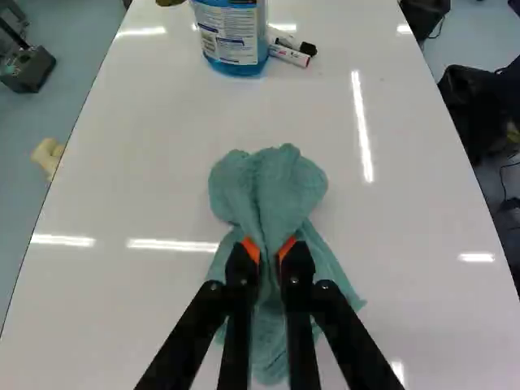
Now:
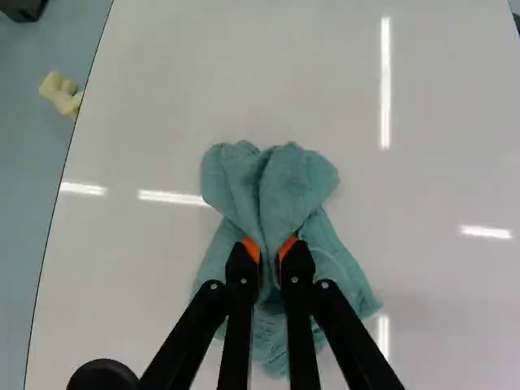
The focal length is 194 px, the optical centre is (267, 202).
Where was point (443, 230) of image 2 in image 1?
[394, 313]
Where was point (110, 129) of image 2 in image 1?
[68, 227]
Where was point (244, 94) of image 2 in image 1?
[197, 186]
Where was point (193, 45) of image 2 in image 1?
[153, 144]
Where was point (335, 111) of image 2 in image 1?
hidden
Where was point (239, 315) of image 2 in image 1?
on the gripper
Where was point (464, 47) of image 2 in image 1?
[396, 126]
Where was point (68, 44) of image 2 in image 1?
[65, 112]
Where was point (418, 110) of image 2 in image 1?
[357, 189]
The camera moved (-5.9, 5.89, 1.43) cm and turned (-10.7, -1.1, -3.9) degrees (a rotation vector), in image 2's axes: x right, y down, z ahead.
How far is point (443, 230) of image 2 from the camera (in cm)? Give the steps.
Same point in image 1: (394, 313)
Lens distortion: small
Without the rotation = (394, 313) rotated by (10.7, 1.1, 3.9) degrees = (382, 278)
Parallax in x = 382 − 443 = -61 px
Pixels from centre = 382 − 267 = 115 px
Depth = (focal length × move right − pixels from centre × move ahead) / parallax = (194 × (-5.9) − 115 × 1.43) / (-61) = (-1144.6 − 164.45) / (-61) = -1309.05 / (-61) = 21.5 cm
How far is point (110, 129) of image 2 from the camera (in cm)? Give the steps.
Same point in image 1: (68, 227)
Lens distortion: small
Without the rotation = (68, 227) rotated by (10.7, 1.1, 3.9) degrees = (76, 177)
Parallax in y = 177 − 129 = 48 px
Pixels from centre = 177 − 202 = -25 px
Depth = (focal length × move down − pixels from centre × move ahead) / parallax = (194 × 5.89 − (-25) × 1.43) / 48 = (1142.66 − (-35.75)) / 48 = 1178.41 / 48 = 24.6 cm
